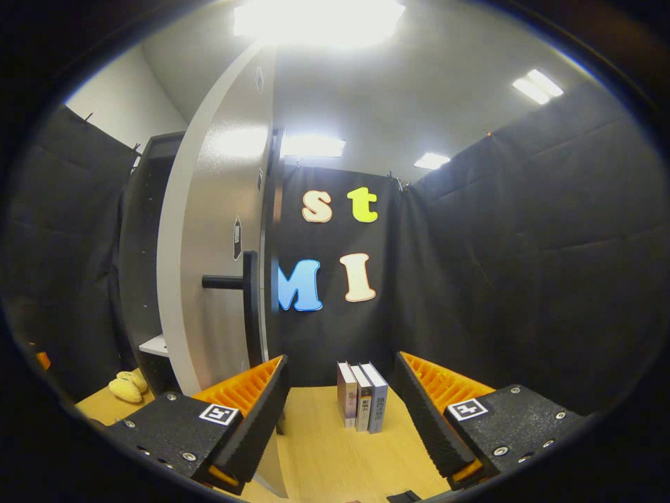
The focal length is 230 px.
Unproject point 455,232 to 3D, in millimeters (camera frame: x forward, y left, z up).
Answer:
(875, -527, 98)

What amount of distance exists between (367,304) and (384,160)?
255.3 cm

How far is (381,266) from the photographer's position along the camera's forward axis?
119.5 centimetres

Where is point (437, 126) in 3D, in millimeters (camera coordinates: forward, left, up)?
(1959, -1156, 1620)

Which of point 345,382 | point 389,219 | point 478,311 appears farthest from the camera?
point 389,219

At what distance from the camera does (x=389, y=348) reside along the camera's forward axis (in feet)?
3.41

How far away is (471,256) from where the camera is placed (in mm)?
769

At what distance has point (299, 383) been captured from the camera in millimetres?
930

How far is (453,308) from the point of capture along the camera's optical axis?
80.7 cm

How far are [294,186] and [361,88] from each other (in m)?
1.45

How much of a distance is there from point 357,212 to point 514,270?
0.93 m

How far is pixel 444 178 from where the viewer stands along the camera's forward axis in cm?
97.3

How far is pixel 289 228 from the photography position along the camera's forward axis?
118.4cm

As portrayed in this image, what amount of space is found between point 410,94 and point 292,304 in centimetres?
231.5

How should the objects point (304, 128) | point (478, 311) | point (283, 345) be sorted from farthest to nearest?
point (304, 128) → point (283, 345) → point (478, 311)

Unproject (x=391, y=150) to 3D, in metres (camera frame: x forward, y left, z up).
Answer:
(2.610, -0.737, 1.517)

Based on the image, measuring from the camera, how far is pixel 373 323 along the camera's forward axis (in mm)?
1078

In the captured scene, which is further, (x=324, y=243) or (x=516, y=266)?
(x=324, y=243)

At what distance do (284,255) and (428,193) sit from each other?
85.6 centimetres

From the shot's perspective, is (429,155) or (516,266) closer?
(516,266)

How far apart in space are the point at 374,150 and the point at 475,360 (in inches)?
112.17

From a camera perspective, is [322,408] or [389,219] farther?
[389,219]

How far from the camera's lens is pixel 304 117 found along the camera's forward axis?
2.05 meters
